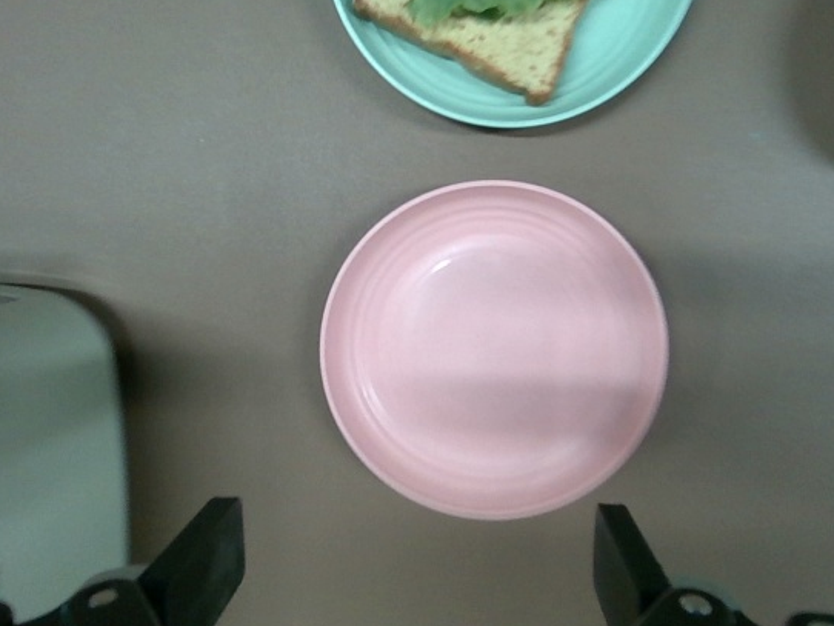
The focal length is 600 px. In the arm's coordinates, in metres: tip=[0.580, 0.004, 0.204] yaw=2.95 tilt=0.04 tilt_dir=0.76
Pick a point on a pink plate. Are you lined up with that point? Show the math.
Pink plate: at (494, 352)
Spot straight below the gripper: (449, 369)
Error right in the picture: about 0.028 m
Error up in the picture: about 0.011 m
Picture right, in the arm's axes = (cos(yaw), sin(yaw)) = (cos(2.95), sin(2.95)) = (-0.982, 0.190)
Picture up, in the arm's axes = (-sin(yaw), cos(yaw)) = (-0.190, -0.982)
Move = error right * picture right + error up * picture up = 0.028 * (-0.982, 0.190) + 0.011 * (-0.190, -0.982) = (-0.030, -0.005) m
Target = tip + move = (0.580, 0.004) + (-0.030, -0.005) = (0.550, -0.001) m
Distance to move = sqrt((-0.030)^2 + (-0.005)^2) = 0.030 m
Lined up (within 0.02 m)? 0.030 >= 0.02, so no
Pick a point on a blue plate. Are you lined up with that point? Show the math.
Blue plate: at (631, 19)
Spot straight below the gripper: (449, 369)
Error right in the picture: about 0.105 m
Error up in the picture: about 0.199 m
Picture right, in the arm's axes = (cos(yaw), sin(yaw)) = (cos(2.95), sin(2.95)) = (-0.982, 0.190)
Picture up, in the arm's axes = (-sin(yaw), cos(yaw)) = (-0.190, -0.982)
Move = error right * picture right + error up * picture up = 0.105 * (-0.982, 0.190) + 0.199 * (-0.190, -0.982) = (-0.141, -0.175) m
Target = tip + move = (0.580, 0.004) + (-0.141, -0.175) = (0.439, -0.171) m
Distance to move = sqrt((-0.141)^2 + (-0.175)^2) = 0.225 m
Lined up (within 0.02 m)? 0.225 >= 0.02, so no
